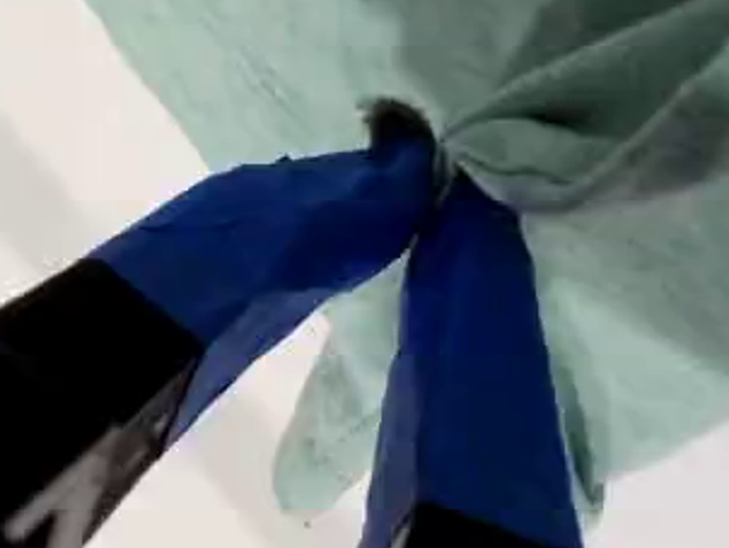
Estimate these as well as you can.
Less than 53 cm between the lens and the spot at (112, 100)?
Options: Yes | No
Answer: Yes
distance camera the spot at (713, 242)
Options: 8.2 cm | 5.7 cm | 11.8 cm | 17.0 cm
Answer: 17.0 cm
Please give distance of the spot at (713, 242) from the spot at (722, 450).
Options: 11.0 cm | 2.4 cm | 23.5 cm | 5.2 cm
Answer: 5.2 cm
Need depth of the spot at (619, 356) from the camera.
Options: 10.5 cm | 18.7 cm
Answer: 18.7 cm
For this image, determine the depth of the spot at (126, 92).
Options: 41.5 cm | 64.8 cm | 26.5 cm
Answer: 26.5 cm
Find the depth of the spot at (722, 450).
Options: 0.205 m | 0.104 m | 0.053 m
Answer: 0.205 m
